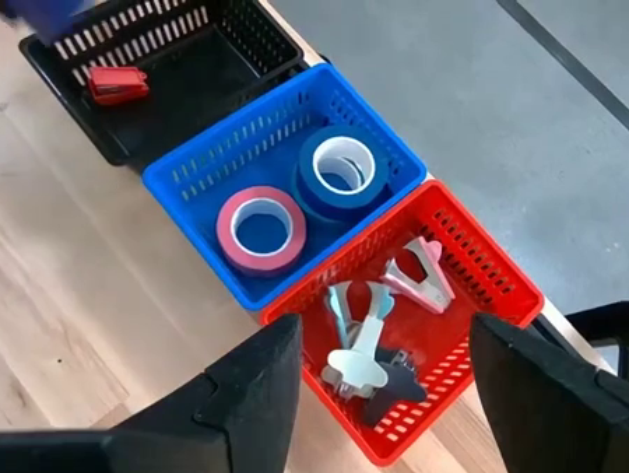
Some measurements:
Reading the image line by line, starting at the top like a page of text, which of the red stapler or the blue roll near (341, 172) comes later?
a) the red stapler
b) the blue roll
b) the blue roll
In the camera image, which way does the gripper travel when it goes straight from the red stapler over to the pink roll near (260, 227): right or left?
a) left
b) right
b) right
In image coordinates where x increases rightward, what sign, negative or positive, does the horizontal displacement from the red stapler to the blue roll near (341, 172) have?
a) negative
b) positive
b) positive
